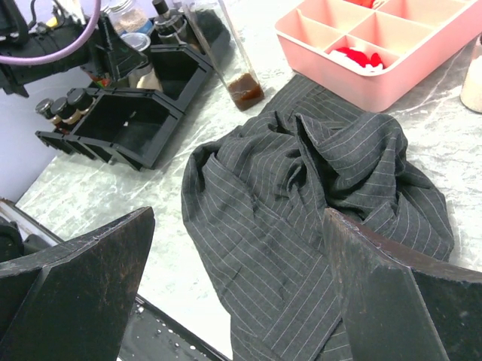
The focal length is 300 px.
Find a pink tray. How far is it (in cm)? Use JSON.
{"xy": [416, 34], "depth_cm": 40.8}
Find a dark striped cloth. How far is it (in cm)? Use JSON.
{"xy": [260, 184], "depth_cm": 39.6}
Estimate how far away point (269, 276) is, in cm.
32.3
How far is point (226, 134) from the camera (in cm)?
51.6
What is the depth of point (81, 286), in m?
0.088
